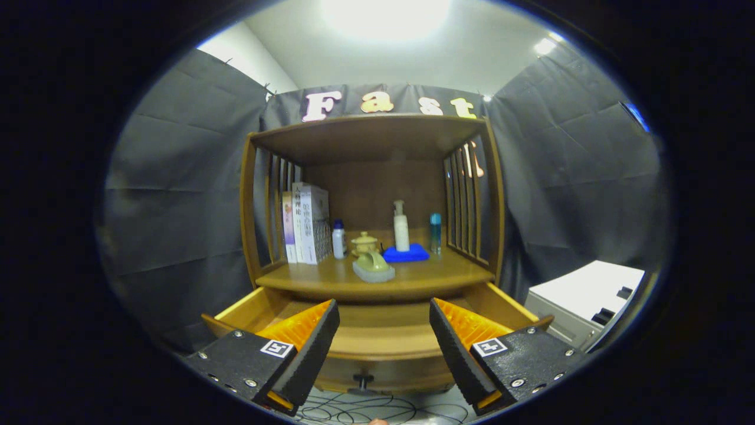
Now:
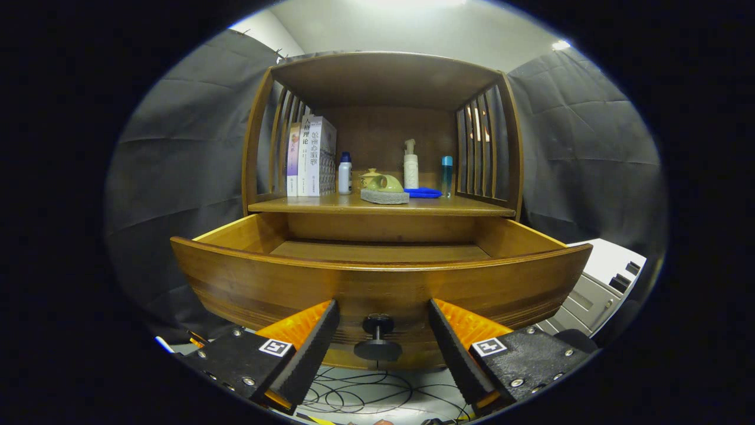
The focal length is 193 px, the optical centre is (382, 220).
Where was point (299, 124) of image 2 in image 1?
[290, 194]
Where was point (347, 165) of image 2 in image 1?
[340, 232]
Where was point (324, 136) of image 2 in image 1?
[315, 206]
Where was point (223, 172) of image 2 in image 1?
[225, 224]
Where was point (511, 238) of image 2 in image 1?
[490, 301]
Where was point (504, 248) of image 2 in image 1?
[485, 307]
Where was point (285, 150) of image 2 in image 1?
[280, 217]
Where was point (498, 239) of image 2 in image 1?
[481, 299]
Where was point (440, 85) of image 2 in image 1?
[423, 141]
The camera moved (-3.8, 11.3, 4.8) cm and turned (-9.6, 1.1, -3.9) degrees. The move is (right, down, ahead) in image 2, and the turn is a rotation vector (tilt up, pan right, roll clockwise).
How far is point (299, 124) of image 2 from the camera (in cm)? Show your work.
Same point in image 1: (290, 194)
Lens distortion: too large to triangulate
Estimated depth ≈ 44.7 cm
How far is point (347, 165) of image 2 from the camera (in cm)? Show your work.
Same point in image 1: (340, 232)
Lens distortion: too large to triangulate
Estimated depth ≈ 52.5 cm
